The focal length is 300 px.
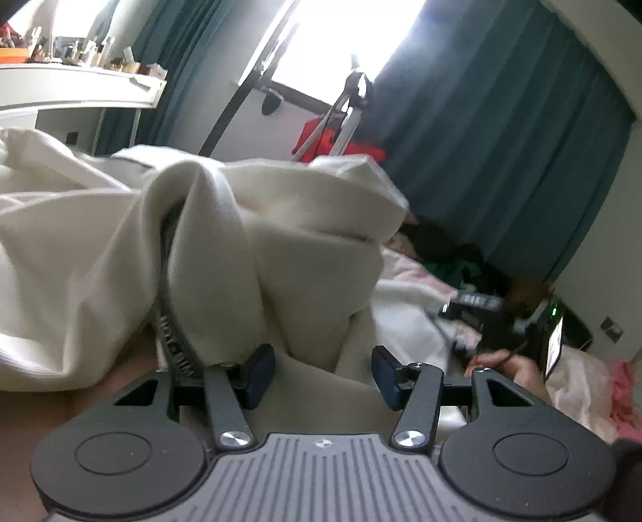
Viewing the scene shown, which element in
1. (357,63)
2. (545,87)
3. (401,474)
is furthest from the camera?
(545,87)

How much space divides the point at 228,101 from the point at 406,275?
1498 mm

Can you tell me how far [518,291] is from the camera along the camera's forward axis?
1.363 metres

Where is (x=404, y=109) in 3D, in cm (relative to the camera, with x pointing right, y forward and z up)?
(41.7, 130.1, 82.8)

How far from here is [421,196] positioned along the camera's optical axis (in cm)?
146.2

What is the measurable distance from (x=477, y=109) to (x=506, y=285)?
0.976 metres

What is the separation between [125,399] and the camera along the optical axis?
0.068 m

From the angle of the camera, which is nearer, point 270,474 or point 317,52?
point 270,474

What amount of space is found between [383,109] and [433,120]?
260 millimetres

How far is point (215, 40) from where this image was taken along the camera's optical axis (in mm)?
1263

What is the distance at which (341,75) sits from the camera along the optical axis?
4.560 feet

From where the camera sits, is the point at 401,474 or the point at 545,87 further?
the point at 545,87

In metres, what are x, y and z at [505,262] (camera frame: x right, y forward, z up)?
(1.060, 1.490, 0.065)

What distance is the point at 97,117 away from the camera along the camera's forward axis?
46.51 inches

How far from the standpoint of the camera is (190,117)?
1449mm

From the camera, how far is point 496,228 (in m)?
1.438

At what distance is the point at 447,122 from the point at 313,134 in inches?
30.51
